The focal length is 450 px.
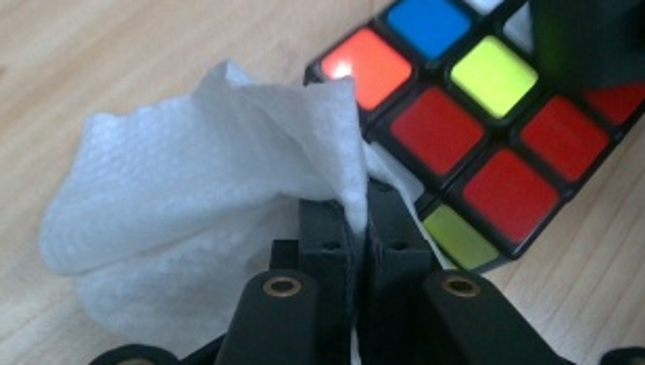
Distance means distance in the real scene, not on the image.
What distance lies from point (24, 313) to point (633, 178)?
19.7cm

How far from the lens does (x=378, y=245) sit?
7.0cm

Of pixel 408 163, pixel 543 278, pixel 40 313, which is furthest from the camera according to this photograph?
pixel 543 278

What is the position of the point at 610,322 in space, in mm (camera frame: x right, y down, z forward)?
(88, 43, 140)

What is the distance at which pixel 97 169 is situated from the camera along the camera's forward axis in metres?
0.121

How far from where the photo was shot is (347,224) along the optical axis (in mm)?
78

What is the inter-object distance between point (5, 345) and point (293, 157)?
3.90 inches

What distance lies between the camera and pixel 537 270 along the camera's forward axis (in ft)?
0.470

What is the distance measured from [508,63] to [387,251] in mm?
55

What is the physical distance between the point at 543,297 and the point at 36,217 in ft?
0.508

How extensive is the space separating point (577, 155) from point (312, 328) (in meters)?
0.068

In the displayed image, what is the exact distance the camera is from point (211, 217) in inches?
3.73

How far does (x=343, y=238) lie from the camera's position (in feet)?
0.239

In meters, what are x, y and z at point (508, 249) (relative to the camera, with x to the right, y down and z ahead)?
(0.034, 0.012, 0.085)

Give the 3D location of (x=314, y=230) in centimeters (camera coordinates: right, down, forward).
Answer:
(-0.1, 0.8, 7.4)

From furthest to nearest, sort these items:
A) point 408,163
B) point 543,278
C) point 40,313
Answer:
1. point 543,278
2. point 40,313
3. point 408,163

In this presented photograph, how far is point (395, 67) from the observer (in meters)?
0.095

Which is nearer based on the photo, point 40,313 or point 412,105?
point 412,105

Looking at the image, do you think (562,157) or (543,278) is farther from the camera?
(543,278)

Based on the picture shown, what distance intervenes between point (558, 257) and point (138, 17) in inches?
6.36

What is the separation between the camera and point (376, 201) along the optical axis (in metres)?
0.083

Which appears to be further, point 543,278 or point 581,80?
point 543,278

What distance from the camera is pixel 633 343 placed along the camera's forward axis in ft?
0.456
